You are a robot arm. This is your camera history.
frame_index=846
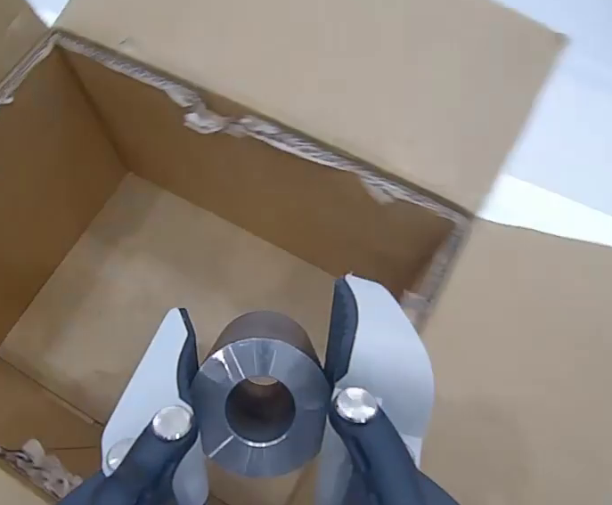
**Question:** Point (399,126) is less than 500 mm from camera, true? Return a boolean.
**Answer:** true

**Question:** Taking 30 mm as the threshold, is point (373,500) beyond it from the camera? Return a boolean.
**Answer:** true

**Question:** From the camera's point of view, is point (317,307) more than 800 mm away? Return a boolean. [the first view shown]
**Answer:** false

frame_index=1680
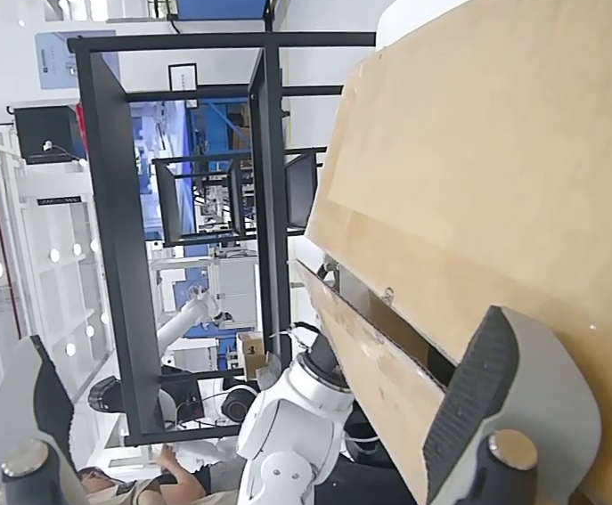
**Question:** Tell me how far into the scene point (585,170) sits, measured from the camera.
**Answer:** About 108 mm.

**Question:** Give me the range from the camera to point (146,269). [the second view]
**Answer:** About 1040 mm from the camera.

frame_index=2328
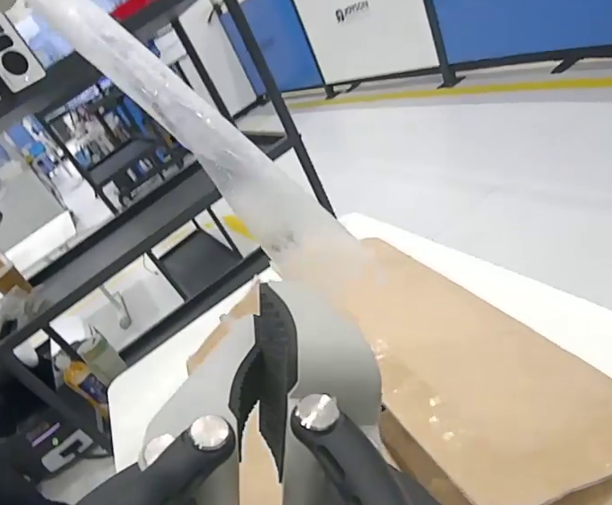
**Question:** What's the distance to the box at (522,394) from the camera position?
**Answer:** About 243 mm.

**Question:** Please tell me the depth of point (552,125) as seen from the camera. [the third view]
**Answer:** 1982 mm, roughly.

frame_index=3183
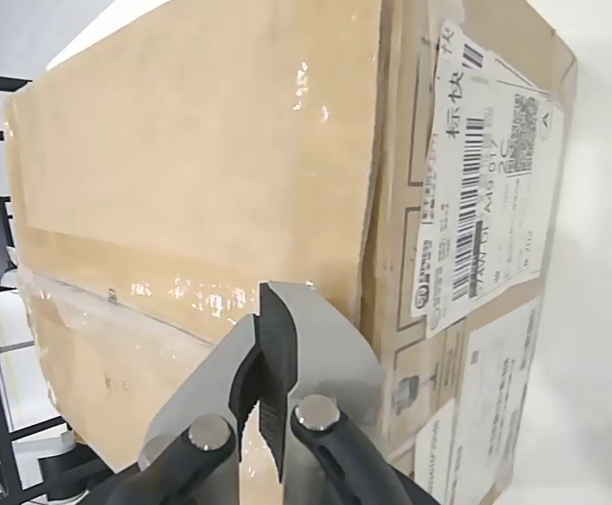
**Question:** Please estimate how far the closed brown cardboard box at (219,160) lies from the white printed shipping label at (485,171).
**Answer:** ~94 mm

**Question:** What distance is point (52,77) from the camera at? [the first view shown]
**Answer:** Estimated at 307 mm.

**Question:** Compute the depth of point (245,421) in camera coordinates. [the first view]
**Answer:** I'd estimate 113 mm.

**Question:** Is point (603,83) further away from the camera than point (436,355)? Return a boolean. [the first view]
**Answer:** true

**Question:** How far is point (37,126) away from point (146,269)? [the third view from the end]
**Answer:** roughly 3211 mm

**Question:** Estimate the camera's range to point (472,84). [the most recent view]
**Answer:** That's 142 mm.

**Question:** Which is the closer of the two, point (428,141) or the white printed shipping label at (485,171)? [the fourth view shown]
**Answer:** Point (428,141), it seems.

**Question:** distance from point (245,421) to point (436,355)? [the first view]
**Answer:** I'd say 122 mm.

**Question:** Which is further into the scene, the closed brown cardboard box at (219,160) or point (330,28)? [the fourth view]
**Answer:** The closed brown cardboard box at (219,160), it's more distant.

